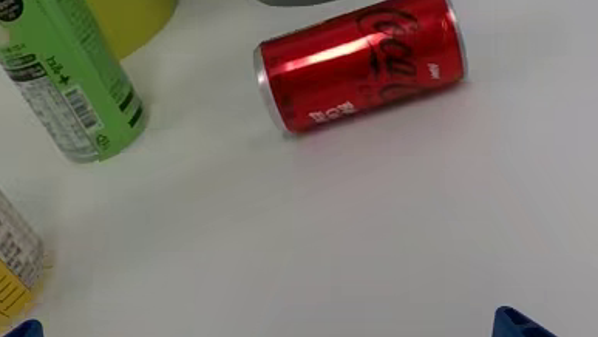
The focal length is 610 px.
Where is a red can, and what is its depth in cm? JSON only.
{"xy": [396, 50], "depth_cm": 30.3}
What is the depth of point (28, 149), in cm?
44.3
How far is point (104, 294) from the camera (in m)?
0.298
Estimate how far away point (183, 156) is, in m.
0.367
